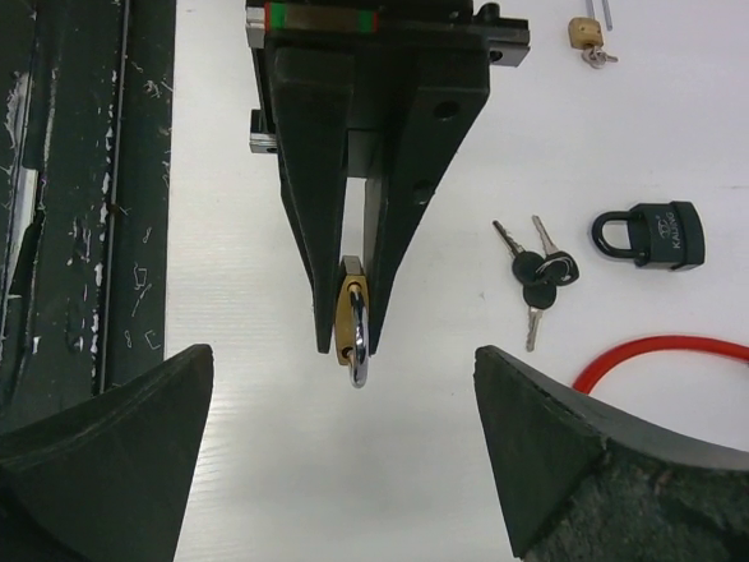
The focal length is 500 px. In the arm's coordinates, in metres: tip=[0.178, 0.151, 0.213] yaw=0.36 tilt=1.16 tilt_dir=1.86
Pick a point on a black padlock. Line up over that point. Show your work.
Black padlock: at (665, 233)
Going straight down, the gripper lands at: (297, 407)
Offset right in the picture ~ 0.292 m
Offset up in the picture ~ 0.140 m
Picture right, in the arm's axes = (cos(yaw), sin(yaw)) = (cos(0.36), sin(0.36)) = (0.936, 0.352)
Picture up, in the arm's axes = (-sin(yaw), cos(yaw)) = (-0.352, 0.936)
Move = offset right * picture right + offset up * picture up = 0.292 * (0.936, 0.352) + 0.140 * (-0.352, 0.936) = (0.224, 0.234) m
New position = tip + move = (0.178, 0.151) + (0.224, 0.234) = (0.402, 0.385) m
Distance to move = sqrt(0.224**2 + 0.234**2) = 0.324 m
Lined up before the move (within 0.02 m)? 0.324 >= 0.02, so no
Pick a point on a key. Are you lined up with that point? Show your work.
Key: at (560, 268)
Going straight down, the gripper lands at: (297, 407)
Offset right in the picture ~ 0.204 m
Offset up in the picture ~ 0.109 m
Picture right, in the arm's axes = (cos(yaw), sin(yaw)) = (cos(0.36), sin(0.36)) = (0.936, 0.352)
Picture up, in the arm's axes = (-sin(yaw), cos(yaw)) = (-0.352, 0.936)
Move = offset right * picture right + offset up * picture up = 0.204 * (0.936, 0.352) + 0.109 * (-0.352, 0.936) = (0.153, 0.174) m
New position = tip + move = (0.178, 0.151) + (0.153, 0.174) = (0.331, 0.325) m
Distance to move = sqrt(0.153**2 + 0.174**2) = 0.232 m
Lined up (within 0.02 m)? 0.232 >= 0.02, so no
